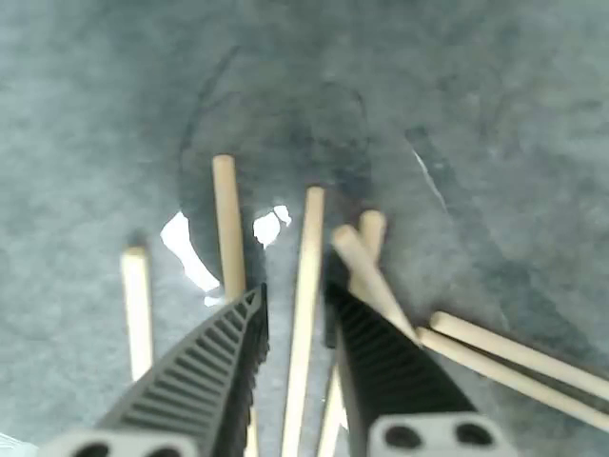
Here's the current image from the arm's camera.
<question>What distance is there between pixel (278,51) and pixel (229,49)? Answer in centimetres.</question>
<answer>Somewhere around 0.9 cm.</answer>
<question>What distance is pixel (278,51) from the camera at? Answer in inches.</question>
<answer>Depth: 3.3 in.</answer>
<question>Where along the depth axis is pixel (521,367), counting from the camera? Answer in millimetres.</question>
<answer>Its depth is about 138 mm.</answer>
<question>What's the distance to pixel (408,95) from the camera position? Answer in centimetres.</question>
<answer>It's 9.1 cm away.</answer>
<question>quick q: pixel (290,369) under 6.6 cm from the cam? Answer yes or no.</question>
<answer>No.</answer>
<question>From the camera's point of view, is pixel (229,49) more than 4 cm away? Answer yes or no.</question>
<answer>Yes.</answer>
